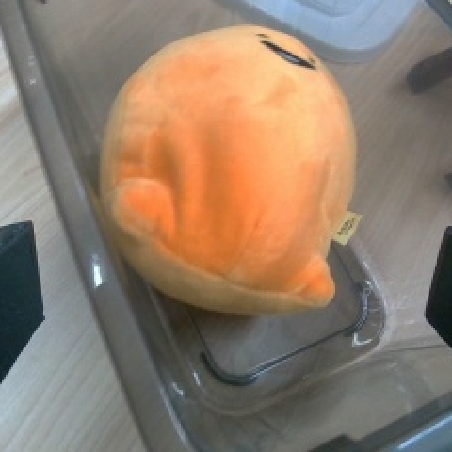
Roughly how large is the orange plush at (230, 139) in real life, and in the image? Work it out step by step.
Actual size ~ 12.5 cm
Opposite edges: (215, 309), (240, 28)
Size in the image = sqrt((240 - 215)**2 + (309 - 28)**2) = 282 px
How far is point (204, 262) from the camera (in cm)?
16.2
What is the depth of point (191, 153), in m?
0.16
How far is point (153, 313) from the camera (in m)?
0.24
